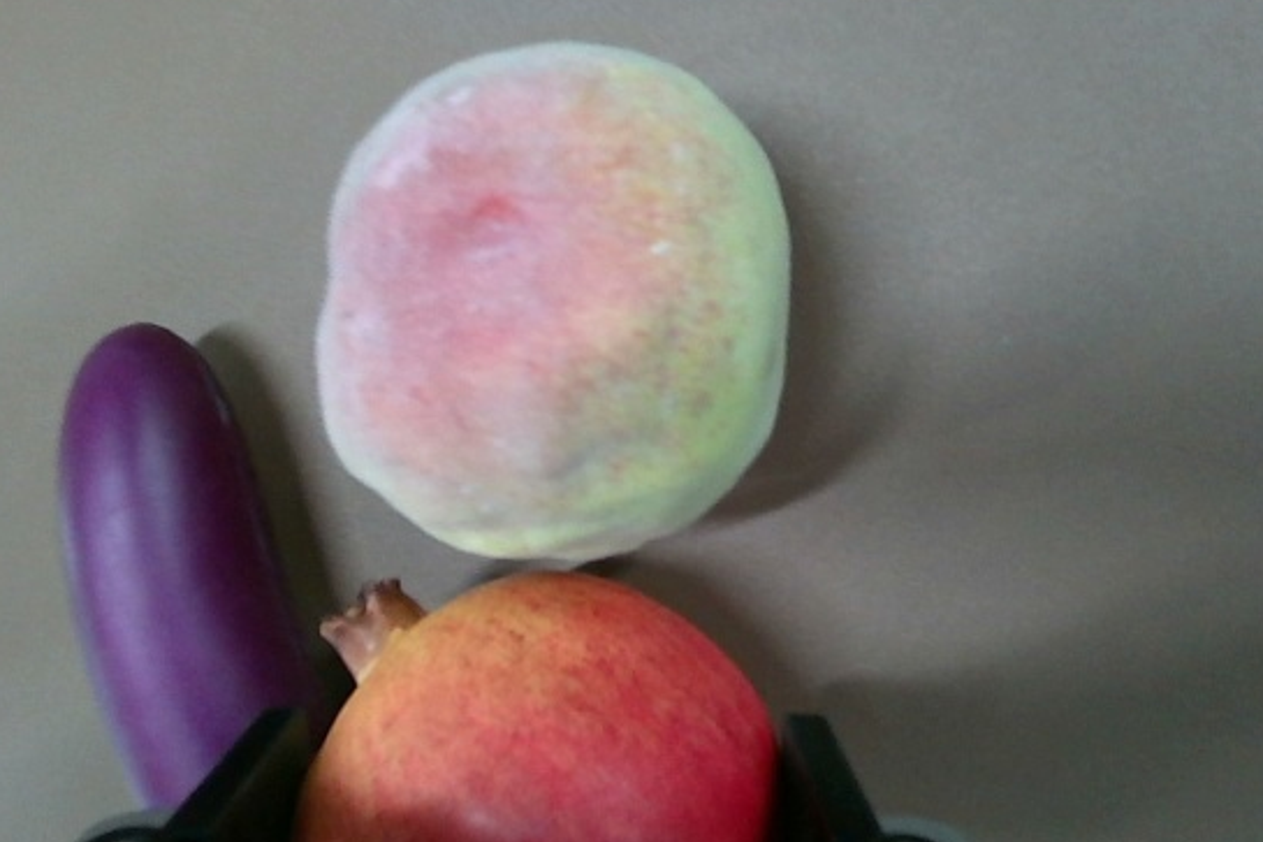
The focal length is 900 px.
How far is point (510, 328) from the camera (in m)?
0.119
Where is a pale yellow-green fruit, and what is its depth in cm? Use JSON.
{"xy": [550, 330], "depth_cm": 11.8}
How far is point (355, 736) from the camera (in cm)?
13.4
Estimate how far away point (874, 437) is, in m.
0.164
